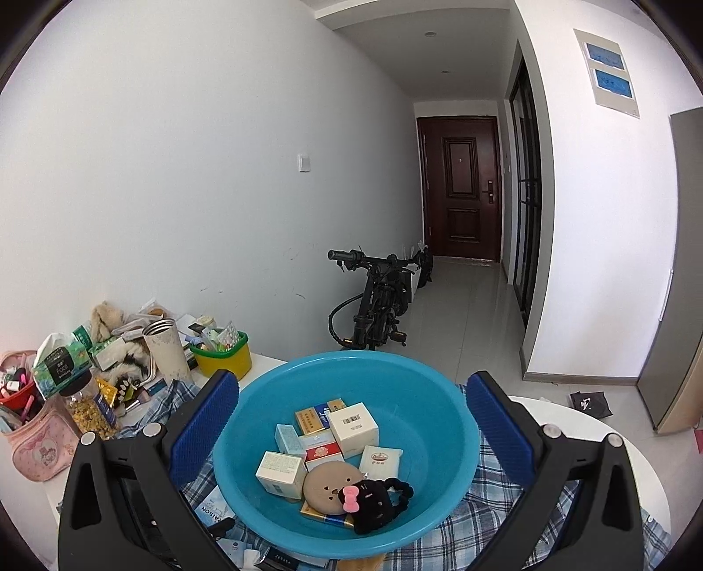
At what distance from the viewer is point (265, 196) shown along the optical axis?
1081 millimetres

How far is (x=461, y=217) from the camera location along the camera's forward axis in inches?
143.54

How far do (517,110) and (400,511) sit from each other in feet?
10.541

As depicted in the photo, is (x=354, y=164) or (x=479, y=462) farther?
(x=354, y=164)

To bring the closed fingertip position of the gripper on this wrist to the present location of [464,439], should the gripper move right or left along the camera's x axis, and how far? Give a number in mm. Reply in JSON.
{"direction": "right", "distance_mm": 137}

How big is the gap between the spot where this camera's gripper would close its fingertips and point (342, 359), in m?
0.344

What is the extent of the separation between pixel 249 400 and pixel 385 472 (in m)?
0.229

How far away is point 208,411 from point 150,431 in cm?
2.6

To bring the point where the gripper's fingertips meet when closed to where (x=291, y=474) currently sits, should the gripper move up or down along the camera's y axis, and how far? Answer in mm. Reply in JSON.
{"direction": "down", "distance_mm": 182}

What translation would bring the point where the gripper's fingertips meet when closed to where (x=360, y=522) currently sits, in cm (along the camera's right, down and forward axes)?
(1.1, 22.4, 9.7)

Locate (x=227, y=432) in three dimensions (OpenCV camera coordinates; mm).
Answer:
(-167, 189, 307)

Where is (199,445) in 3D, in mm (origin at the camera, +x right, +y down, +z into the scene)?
(-52, 53, 73)

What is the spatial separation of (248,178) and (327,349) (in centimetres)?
113.2

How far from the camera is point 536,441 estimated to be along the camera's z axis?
0.196 ft

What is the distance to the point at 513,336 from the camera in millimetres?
1888

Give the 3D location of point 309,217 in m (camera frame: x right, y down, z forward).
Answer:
(-0.215, -0.408, 1.393)

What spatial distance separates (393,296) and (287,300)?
695 mm

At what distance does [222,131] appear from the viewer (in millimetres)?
796

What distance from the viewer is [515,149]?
2.258m

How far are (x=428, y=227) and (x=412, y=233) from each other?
2.357ft

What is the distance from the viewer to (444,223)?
3.803 metres

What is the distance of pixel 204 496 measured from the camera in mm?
275

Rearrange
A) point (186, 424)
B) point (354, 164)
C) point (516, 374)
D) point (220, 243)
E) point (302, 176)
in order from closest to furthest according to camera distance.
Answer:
point (186, 424) < point (220, 243) < point (302, 176) < point (516, 374) < point (354, 164)

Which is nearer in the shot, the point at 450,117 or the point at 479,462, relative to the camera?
the point at 479,462

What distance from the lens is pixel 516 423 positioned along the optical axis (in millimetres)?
70

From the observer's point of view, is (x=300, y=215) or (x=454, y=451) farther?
(x=300, y=215)

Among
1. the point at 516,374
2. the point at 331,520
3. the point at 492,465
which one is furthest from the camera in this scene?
the point at 516,374
